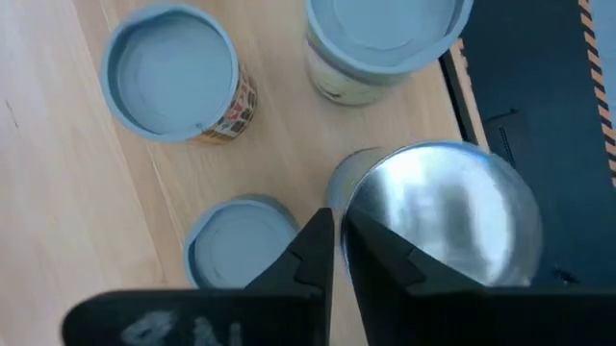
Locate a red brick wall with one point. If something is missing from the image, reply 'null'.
null
Where along the depth axis is pixel (188, 87), counting from the camera?
5.9 inches.
Report the depth value at pixel (512, 24).
41.8 inches.
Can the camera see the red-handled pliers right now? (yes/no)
No.
